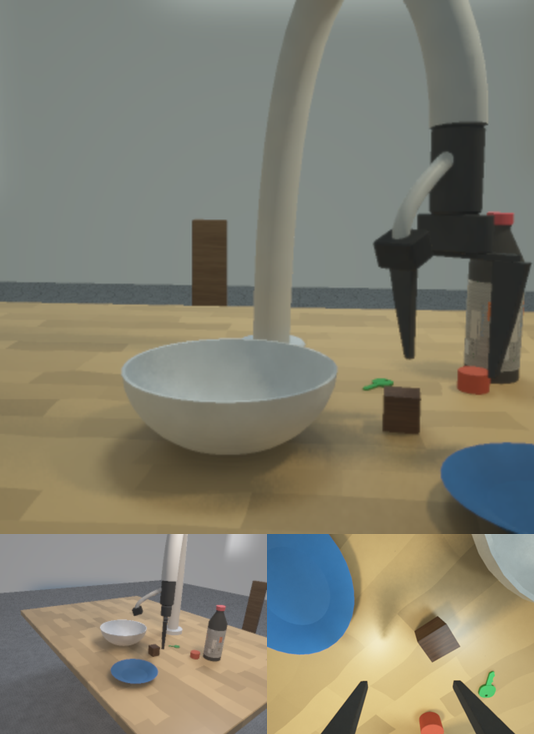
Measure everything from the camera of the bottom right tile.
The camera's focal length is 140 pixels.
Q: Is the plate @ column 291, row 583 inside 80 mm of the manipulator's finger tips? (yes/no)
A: no
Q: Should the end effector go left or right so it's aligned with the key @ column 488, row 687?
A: right
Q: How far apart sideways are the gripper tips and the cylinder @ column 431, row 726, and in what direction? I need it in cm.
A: 3.7 cm to the right
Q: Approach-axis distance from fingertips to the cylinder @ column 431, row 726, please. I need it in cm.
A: 3.6 cm
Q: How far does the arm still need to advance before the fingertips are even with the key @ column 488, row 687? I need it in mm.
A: 53 mm
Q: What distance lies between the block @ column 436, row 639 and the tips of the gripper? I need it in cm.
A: 5.1 cm
